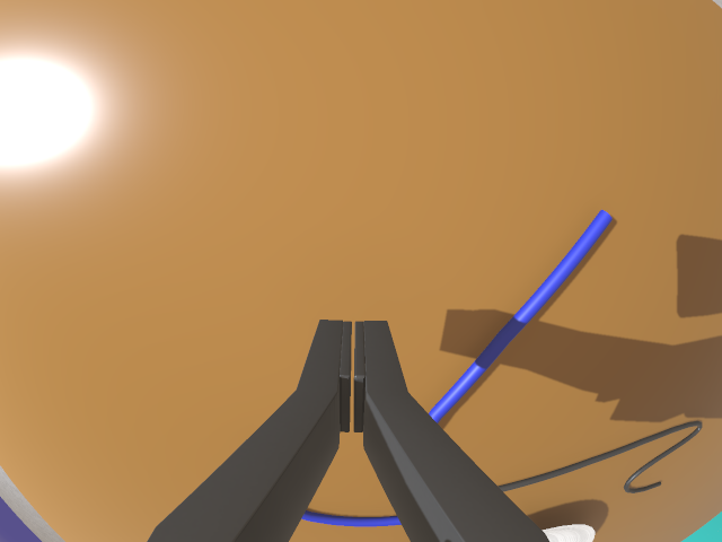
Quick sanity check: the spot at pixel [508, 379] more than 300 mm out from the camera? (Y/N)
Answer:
N
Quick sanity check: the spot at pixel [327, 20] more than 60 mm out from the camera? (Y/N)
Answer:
Y
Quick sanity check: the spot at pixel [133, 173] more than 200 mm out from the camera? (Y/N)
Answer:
N
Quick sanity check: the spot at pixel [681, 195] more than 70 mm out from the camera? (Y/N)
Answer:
Y
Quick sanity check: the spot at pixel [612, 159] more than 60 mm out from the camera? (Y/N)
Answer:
Y
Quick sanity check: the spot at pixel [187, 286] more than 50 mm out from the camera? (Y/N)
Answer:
Y
